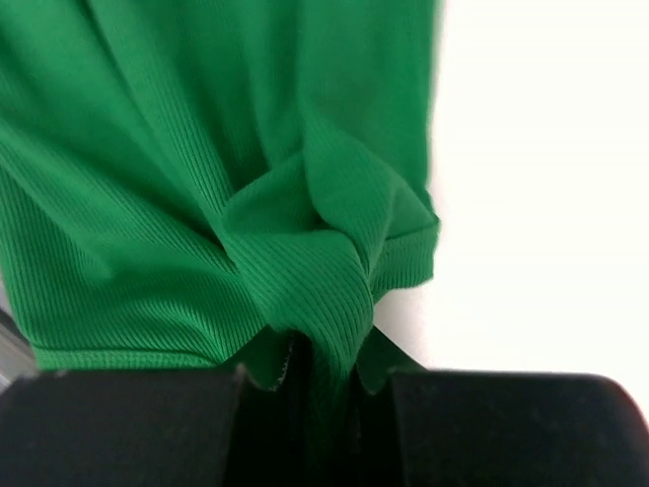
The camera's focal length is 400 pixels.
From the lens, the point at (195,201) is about 14.1 cm away.
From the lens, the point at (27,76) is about 13.3 cm away.
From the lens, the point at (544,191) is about 15.1 cm away.
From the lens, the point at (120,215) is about 13.6 cm away.
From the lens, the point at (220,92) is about 13.9 cm away.
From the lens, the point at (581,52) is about 14.5 cm away.
